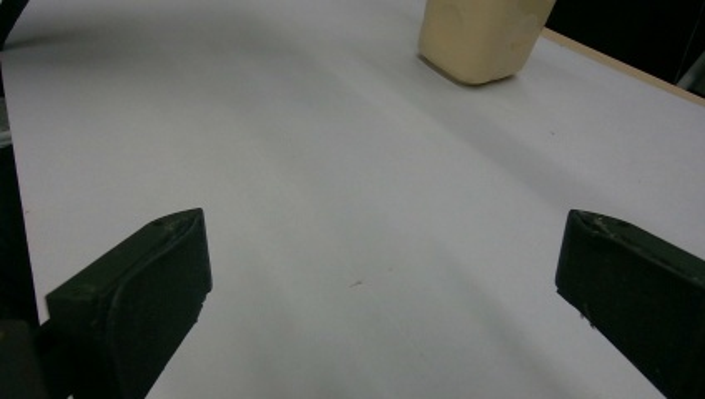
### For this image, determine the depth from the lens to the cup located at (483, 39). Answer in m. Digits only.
0.278

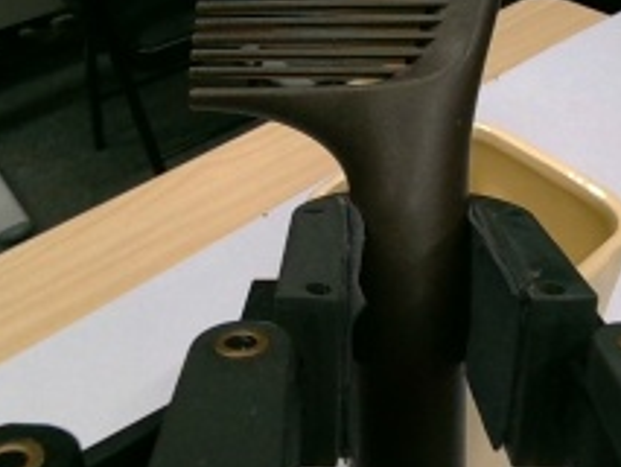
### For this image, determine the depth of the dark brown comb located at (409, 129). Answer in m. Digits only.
0.097

